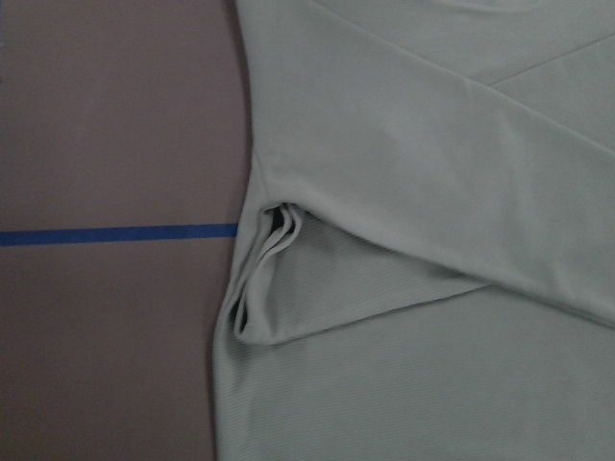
Measure how far the spot at (432, 183) and the point @ (264, 288) are from each other. Measure in centimetres. Digits only.
=> 15.1
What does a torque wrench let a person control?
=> How tightly a fastener is turned
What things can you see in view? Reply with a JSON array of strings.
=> ["grey garment", "brown surface", "blue line"]
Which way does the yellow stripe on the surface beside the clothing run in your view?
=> The stripe is blue, not yellow; it runs roughly horizontally.
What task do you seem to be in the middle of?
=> A garment seems to be getting folded on a flat surface.
Distance of the point @ (264, 288) from the lens (centimetres)? Digits only.
=> 30.7
